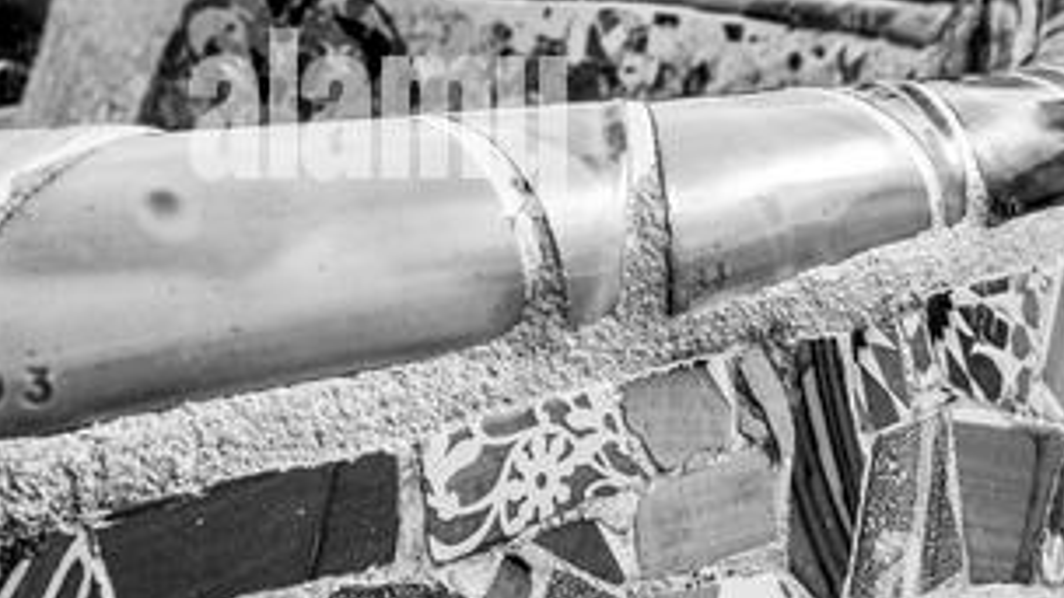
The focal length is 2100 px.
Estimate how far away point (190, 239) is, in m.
0.838
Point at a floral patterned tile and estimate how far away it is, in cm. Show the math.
Location: (523, 470)
Endpoints: (428, 512), (624, 428)
Apparent size = sqrt((624 - 428)^2 + (512 - 428)^2) = 213 px
True size: about 9.0 cm
Distance from the camera = focal length * true size / apparent size = 2100 * 9.0 / 213 = 88.7 cm
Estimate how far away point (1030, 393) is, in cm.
102.4
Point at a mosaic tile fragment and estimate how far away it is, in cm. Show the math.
Location: (253, 540)
Endpoints: (110, 575), (397, 498)
Apparent size = sqrt((397 - 110)^2 + (575 - 498)^2) = 297 px
True size: about 12.0 cm
Distance from the camera = focal length * true size / apparent size = 2100 * 12.0 / 297 = 84.8 cm
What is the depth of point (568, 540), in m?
0.893
